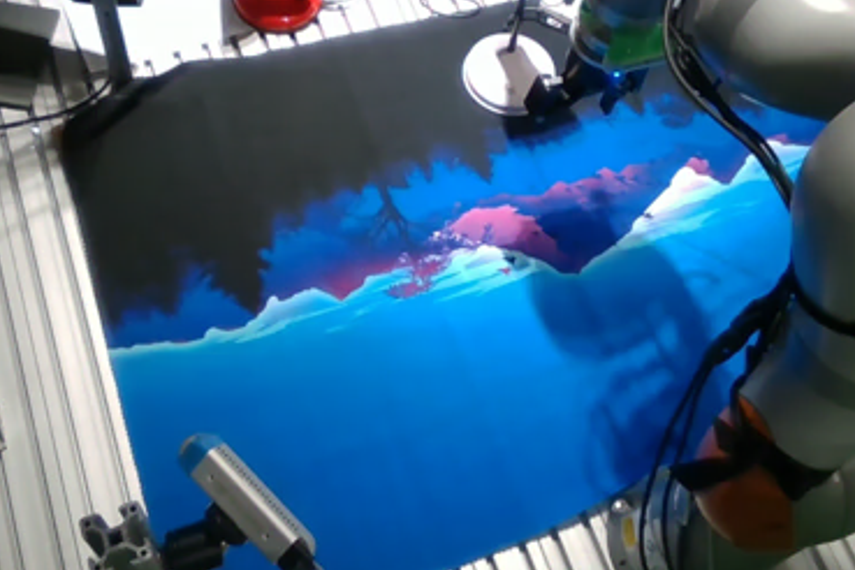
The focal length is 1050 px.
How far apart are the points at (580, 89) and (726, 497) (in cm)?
51.6
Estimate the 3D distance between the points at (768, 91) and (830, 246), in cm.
17.2
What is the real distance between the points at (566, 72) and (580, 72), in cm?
2.9
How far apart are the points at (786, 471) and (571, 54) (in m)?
0.534
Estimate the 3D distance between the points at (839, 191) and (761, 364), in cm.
26.5
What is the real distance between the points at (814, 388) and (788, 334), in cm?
4.8
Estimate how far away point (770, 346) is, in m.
0.933
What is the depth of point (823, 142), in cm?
73.6
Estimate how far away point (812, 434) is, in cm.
89.0
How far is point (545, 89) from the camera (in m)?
1.232
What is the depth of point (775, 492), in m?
0.925
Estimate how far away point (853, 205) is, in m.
0.713
